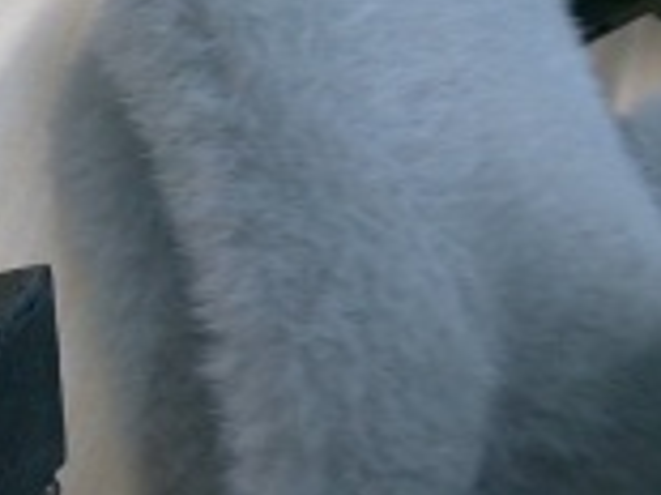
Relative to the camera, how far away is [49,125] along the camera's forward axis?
0.587 ft

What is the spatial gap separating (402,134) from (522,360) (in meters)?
0.037

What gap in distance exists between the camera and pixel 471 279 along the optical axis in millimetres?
116

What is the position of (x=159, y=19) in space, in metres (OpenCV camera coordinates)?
(-0.023, -0.031, 0.126)

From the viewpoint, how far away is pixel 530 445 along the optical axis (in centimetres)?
9.3

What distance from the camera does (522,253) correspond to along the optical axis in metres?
0.118

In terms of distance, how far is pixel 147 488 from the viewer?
0.501ft

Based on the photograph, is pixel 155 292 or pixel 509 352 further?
pixel 155 292

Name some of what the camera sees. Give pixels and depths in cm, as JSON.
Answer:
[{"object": "grey mitten", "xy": [420, 373], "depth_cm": 11.0}]

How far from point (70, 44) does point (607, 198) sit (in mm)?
121

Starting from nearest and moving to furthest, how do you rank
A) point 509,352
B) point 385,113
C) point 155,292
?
point 509,352, point 385,113, point 155,292

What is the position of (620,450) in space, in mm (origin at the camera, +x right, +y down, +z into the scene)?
(29, 21, 94)

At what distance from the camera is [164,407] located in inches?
6.00

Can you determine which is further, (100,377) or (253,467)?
(100,377)

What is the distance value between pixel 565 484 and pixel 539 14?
78 mm

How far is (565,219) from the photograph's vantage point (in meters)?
0.111

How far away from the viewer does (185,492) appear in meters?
0.146

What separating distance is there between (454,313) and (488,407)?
0.021 m
